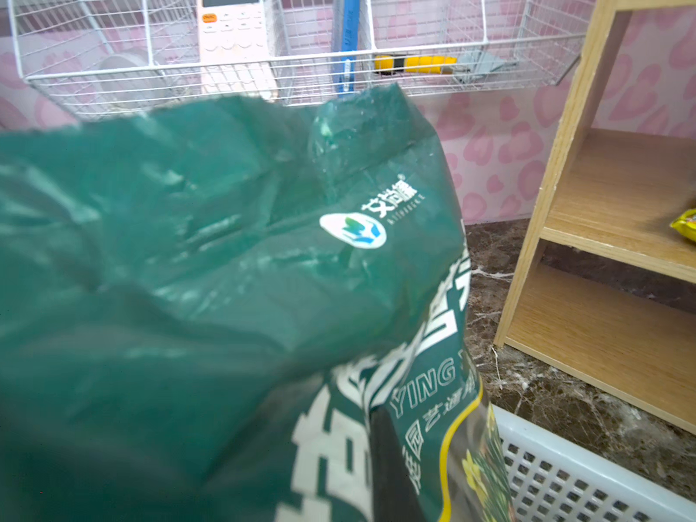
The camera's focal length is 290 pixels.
Distance of the surface at 391,45 from the lens? I need it in millimeters. Leave out the unit.
Answer: 423
Can you measure the surface at 594,465 to the surface at 441,86? I need it in millimeters. Leave out the unit.
Answer: 366
Find the real distance, not the image one, between the surface at 530,373 and the surface at 185,147. I need it in millimeters. Leave out the unit.
Answer: 396
quick q: the surface at 185,147 under 92 millimetres from the cam? Write 1 for yes and 0 for no.
Answer: 1
Estimate the camera's range to the surface at 594,465. I need it in millimeters. Leave out the unit.
Answer: 179
Please tell me the depth of the surface at 530,373 as seen from the camera. I need it in millimeters. Leave out the unit.
Answer: 334
Say the depth of the surface at 589,370. I need it in millimeters. Leave out the unit.
Answer: 306
